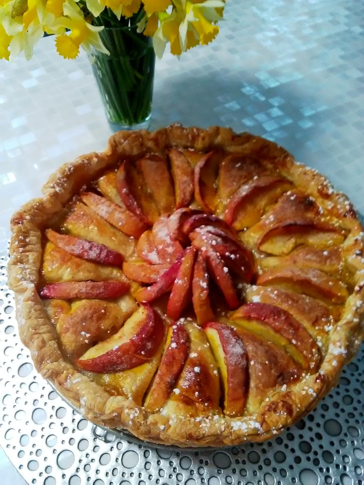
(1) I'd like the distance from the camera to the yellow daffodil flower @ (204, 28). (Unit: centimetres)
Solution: I'd say 69.0 centimetres.
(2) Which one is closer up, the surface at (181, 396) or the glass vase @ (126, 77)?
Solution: I'd say the surface at (181, 396).
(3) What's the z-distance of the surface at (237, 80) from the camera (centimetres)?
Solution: About 108.7 centimetres.
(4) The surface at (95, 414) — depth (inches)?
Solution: Roughly 26.2 inches.
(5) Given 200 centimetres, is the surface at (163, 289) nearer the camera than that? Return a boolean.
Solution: True
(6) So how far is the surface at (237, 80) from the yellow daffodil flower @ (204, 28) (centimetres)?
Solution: My estimate is 40.4 centimetres.
